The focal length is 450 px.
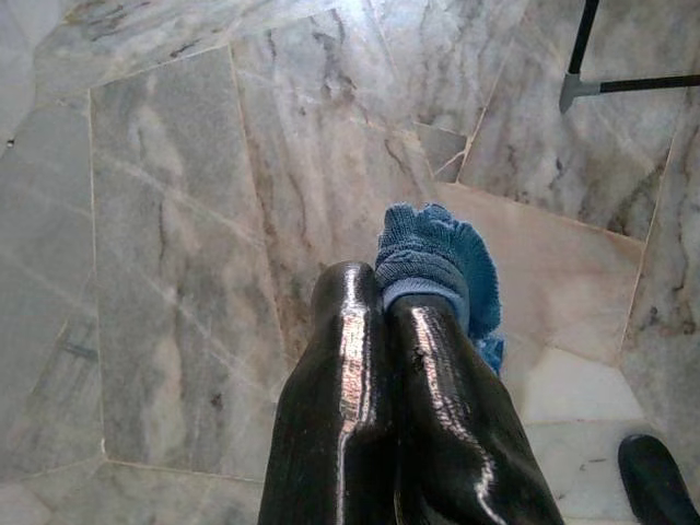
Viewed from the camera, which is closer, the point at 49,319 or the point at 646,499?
the point at 646,499

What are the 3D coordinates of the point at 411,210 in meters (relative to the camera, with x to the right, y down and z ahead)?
(0.014, -0.012, 0.104)

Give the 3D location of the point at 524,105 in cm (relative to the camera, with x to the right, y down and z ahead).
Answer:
(30.6, -27.6, 78.0)

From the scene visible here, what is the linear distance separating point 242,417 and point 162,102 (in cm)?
63.5

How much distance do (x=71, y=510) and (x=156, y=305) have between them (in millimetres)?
324

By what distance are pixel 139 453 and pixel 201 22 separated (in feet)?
2.795

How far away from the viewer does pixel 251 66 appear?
88.3cm

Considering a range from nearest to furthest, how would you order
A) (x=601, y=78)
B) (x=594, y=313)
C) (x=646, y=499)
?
1. (x=646, y=499)
2. (x=594, y=313)
3. (x=601, y=78)

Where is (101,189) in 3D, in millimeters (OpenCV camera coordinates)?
(-480, -135, 835)

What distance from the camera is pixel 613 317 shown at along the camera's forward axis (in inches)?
25.74

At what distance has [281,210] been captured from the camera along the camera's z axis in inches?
30.33

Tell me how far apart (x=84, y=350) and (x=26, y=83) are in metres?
0.629

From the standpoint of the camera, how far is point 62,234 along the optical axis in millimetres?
815

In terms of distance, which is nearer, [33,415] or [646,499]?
[646,499]

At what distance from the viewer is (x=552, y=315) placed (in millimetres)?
663

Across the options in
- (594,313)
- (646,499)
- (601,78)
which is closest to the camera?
(646,499)

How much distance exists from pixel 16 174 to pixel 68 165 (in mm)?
111

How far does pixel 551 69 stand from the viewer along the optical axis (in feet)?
2.617

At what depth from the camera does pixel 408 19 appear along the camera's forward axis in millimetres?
875

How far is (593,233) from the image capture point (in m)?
0.695

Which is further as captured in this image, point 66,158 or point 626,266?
point 66,158

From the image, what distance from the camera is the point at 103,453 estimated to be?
678 mm

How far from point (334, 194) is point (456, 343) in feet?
2.344
